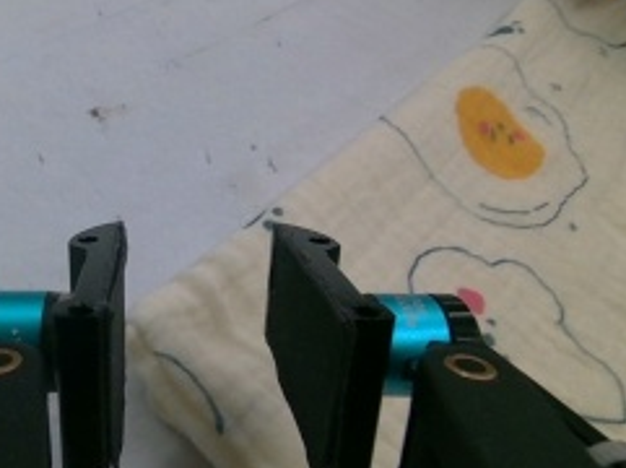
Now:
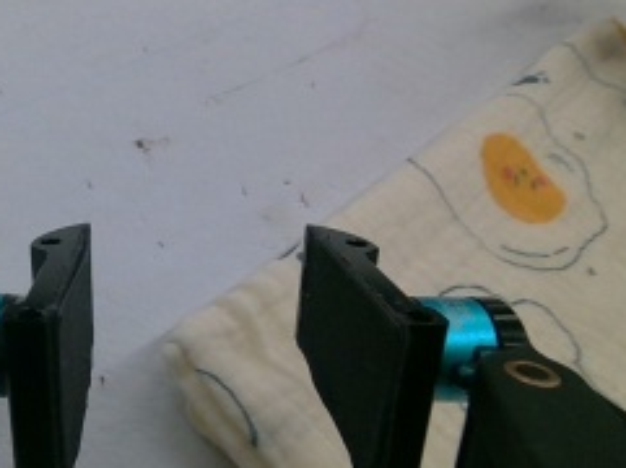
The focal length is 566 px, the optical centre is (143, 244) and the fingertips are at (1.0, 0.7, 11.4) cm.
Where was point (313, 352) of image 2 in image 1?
[275, 346]
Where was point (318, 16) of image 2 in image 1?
out of view
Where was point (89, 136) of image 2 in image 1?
[40, 107]
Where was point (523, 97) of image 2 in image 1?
[498, 48]
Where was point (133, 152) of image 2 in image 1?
[88, 121]
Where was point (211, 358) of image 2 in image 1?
[170, 339]
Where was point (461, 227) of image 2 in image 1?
[437, 186]
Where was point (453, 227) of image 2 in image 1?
[429, 186]
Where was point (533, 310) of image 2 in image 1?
[514, 270]
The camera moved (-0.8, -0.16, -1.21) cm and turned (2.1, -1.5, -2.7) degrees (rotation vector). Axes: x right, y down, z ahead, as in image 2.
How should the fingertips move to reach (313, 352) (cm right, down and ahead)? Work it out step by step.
Match in image 1: (275, 346)
Lens distortion: small
Without the rotation = (275, 346) rotated by (-2.1, 1.5, 2.7) degrees = (286, 375)
Shift in x = 286 - 313 = -27 px
Pixels from centre = 286 - 143 = 143 px
Depth = (focal length * move right - pixels from centre * move ahead) / shift = (566 * (-0.8) - 143 * (-1.21)) / (-27) = (-452.8 - (-173.03)) / (-27) = -279.77 / (-27) = 10.4 cm
Right of the camera = (x - centre x) * depth / focal length = (313 - 143) * 10.4 / 566 = 3.1 cm
Down from the camera = (y - centre y) * depth / focal length = (352 - 244) * 10.4 / 566 = 2.0 cm
Offset = (right, down, depth) - fingertips = (3.1, 2.0, 10.4) - (1.0, 0.7, 11.4) = (2.1, 1.3, -1.0) cm
Would the fingertips close on that exact spot? maybe
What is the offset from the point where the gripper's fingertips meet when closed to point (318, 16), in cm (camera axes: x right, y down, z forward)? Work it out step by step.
Match in image 1: out of view, so can't triangulate
Depth ~ 27.1 cm
Right of the camera = (x - centre x) * depth / focal length = (318 - 143) * 27.1 / 566 = 8.4 cm
Down from the camera = (y - centre y) * depth / focal length = (16 - 244) * 27.1 / 566 = -10.9 cm
Offset = (right, down, depth) - fingertips = (8.4, -10.9, 27.1) - (1.0, 0.7, 11.4) = (7.4, -11.6, 15.7) cm
Would the fingertips close on that exact spot? no
